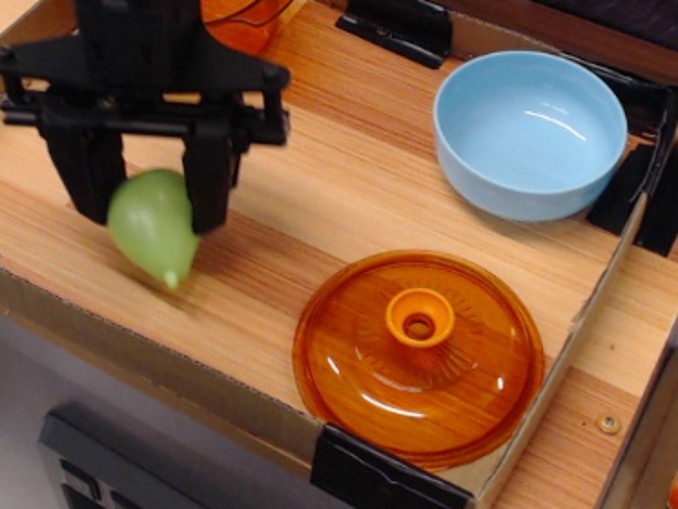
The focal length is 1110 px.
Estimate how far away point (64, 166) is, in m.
0.39
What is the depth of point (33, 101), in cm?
38.3
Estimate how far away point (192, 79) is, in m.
0.36
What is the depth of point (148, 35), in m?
0.34
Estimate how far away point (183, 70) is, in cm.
36.7
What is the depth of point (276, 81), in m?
0.36
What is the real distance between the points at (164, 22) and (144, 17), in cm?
0.7
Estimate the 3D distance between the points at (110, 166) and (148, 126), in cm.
3.8
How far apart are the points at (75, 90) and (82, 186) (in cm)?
3.8
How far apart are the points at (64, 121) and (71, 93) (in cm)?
1.0
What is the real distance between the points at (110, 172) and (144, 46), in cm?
8.0
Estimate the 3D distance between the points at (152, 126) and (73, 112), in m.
0.03
